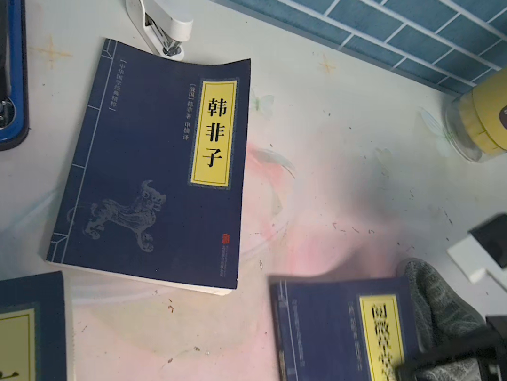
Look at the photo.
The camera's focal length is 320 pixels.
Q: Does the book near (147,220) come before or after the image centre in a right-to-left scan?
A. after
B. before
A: A
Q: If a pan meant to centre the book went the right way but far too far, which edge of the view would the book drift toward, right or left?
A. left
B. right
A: B
